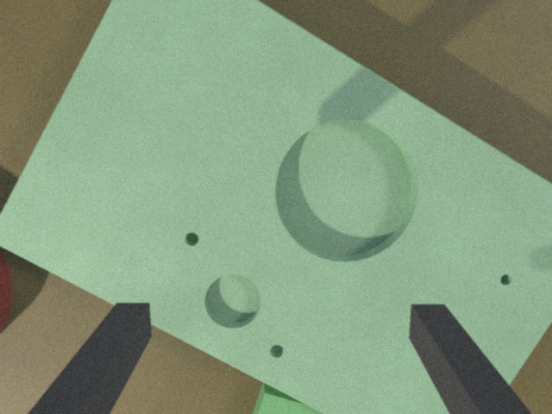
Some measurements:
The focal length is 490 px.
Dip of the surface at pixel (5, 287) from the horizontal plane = 90°
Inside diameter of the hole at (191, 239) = 0.5 centimetres
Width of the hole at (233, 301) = 2.1 centimetres
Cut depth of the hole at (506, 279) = 0.5 centimetres
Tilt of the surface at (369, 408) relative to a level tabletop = 0°
